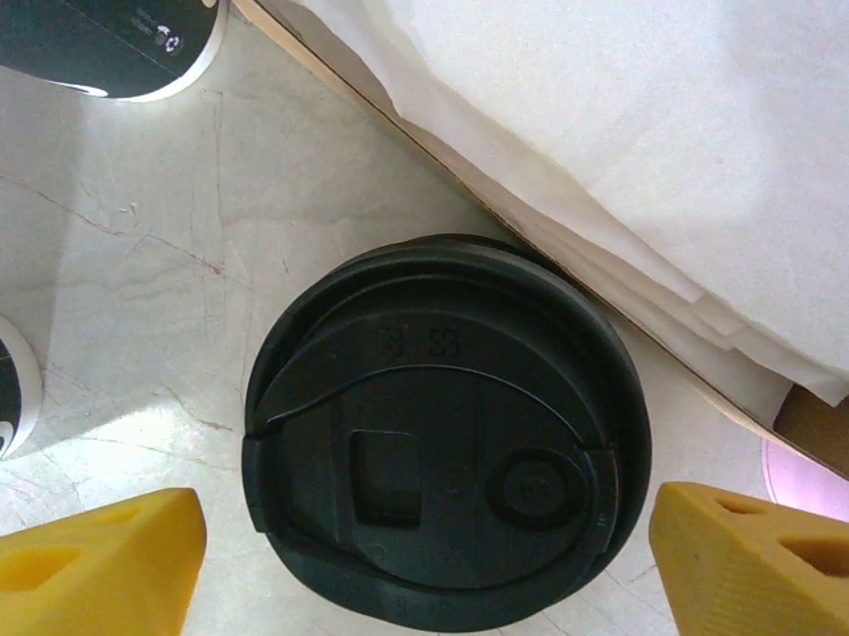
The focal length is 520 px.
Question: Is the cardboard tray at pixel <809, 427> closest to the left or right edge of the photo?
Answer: right

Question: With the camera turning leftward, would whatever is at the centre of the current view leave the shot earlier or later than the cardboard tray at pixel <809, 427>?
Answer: later

